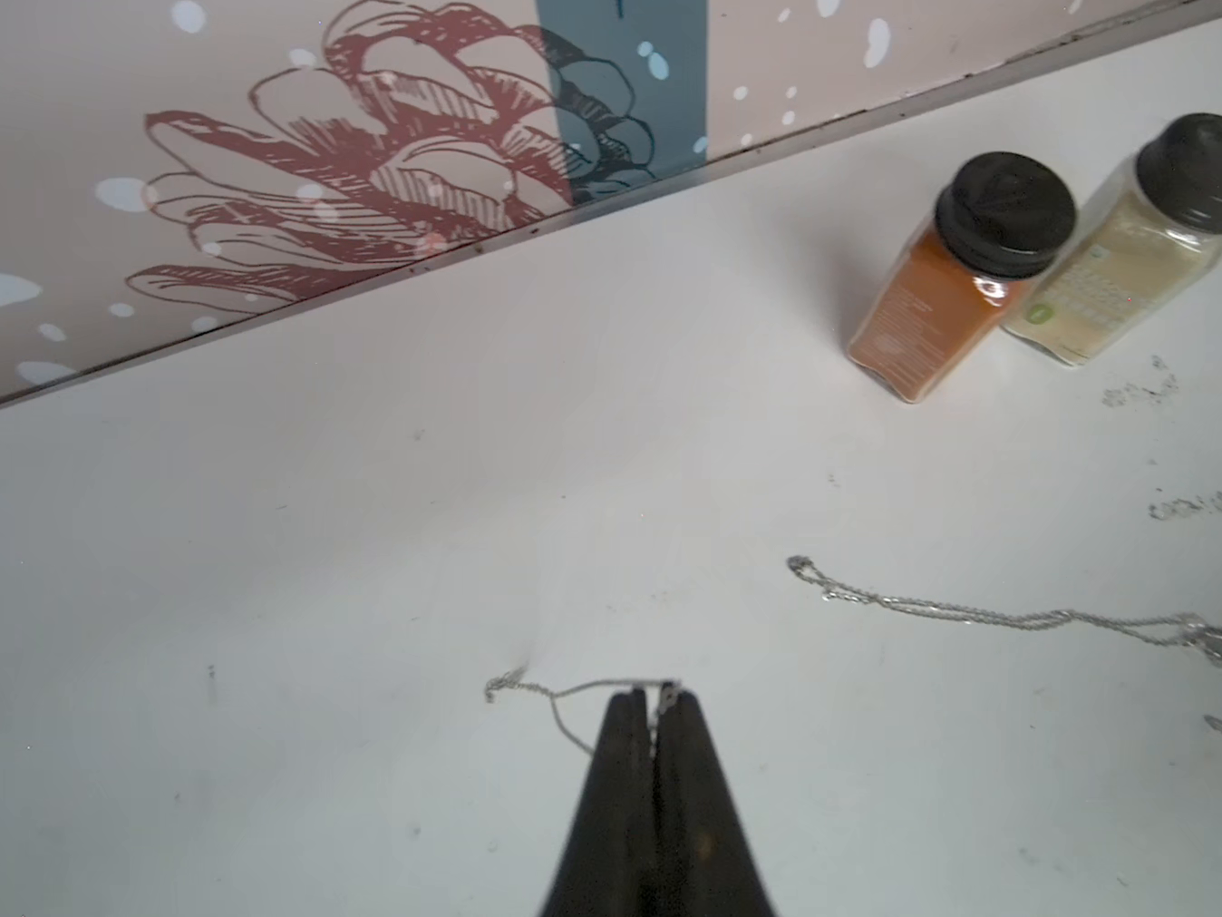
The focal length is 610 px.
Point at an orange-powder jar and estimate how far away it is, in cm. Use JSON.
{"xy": [1000, 223], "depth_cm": 20.5}
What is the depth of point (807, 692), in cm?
24.0
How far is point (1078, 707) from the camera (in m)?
0.24
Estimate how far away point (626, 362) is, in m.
0.30
